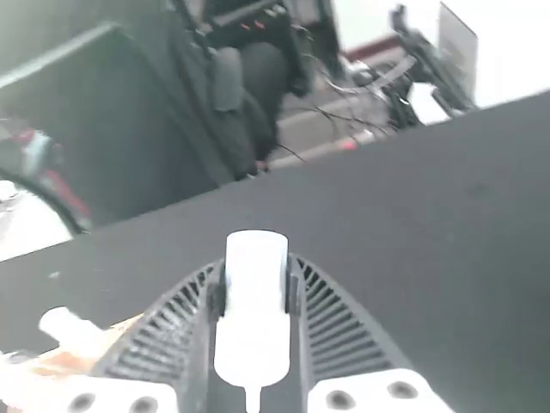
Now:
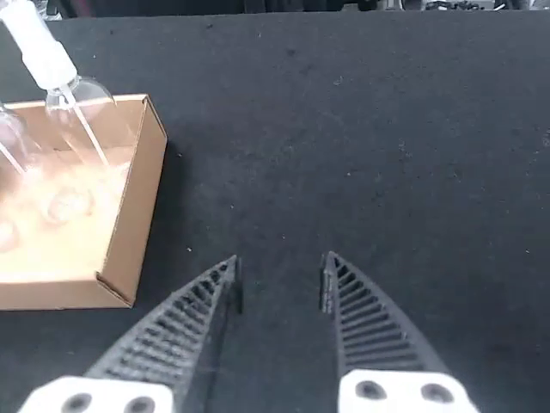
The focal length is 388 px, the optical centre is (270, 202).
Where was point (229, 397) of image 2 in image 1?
out of view
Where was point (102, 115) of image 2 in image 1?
hidden
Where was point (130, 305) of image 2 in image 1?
out of view
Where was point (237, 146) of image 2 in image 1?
hidden
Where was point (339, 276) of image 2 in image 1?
on the gripper
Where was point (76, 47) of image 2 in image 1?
[80, 264]
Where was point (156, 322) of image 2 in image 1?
on the gripper
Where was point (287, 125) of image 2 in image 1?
hidden
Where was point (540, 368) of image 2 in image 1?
out of view
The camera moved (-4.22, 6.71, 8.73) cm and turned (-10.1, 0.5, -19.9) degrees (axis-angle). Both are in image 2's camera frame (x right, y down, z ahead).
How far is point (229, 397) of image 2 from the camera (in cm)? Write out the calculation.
In image 1: out of view, so can't triangulate
Depth ~ 22.3 cm
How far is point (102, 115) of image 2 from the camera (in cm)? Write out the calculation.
In image 1: hidden, so can't triangulate
Depth ~ 24.0 cm
